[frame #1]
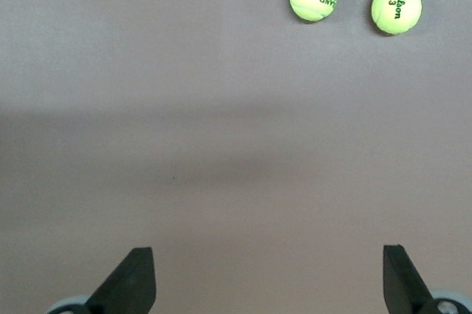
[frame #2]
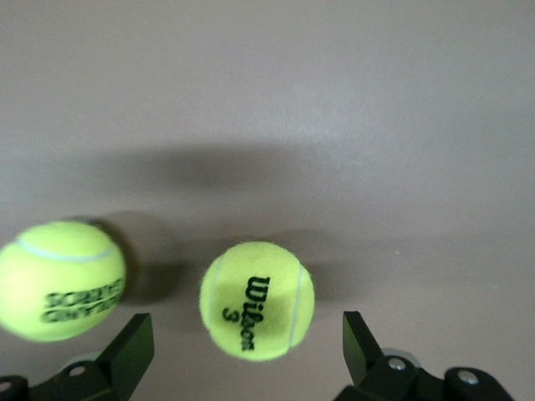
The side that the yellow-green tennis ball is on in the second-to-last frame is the right.
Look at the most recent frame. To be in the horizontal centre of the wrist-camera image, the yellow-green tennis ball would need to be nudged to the right.
